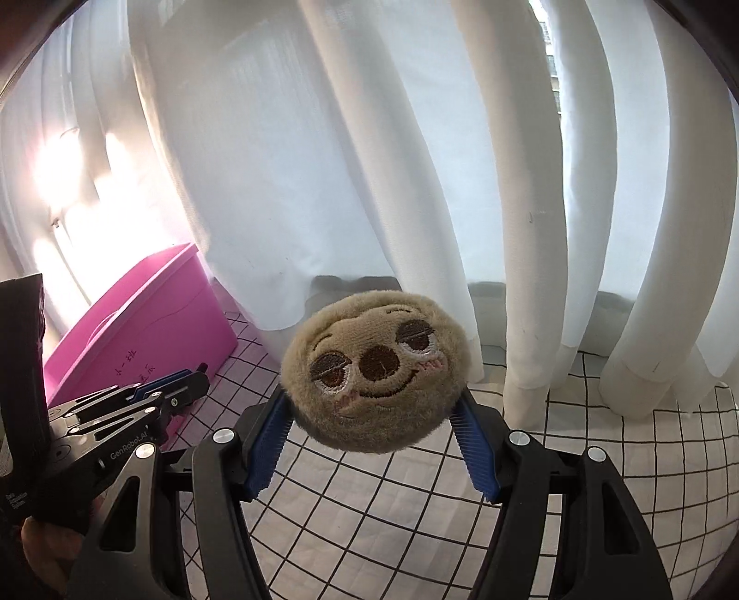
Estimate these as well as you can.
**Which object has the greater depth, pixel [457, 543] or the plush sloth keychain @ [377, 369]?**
pixel [457, 543]

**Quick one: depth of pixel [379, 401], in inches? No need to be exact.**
4

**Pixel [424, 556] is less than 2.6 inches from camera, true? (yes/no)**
no

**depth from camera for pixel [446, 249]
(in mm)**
213

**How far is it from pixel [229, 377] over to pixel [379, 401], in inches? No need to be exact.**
15

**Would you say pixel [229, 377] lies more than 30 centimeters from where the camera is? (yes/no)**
yes

